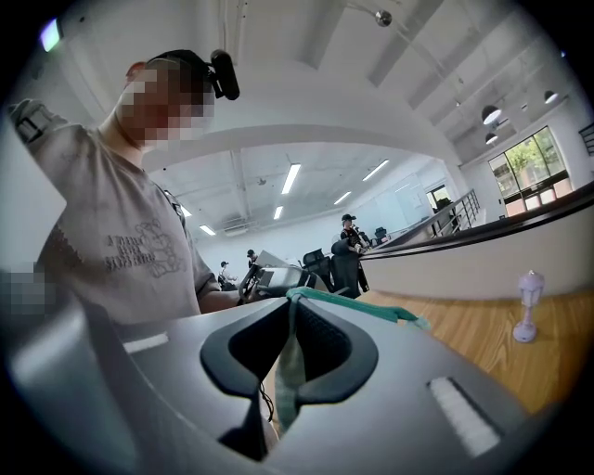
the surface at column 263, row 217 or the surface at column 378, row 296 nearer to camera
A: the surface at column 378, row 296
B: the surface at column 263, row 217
A
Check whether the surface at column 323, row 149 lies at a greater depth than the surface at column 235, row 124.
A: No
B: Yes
B
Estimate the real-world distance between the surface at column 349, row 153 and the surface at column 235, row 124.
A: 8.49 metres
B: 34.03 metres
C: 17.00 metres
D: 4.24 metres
D
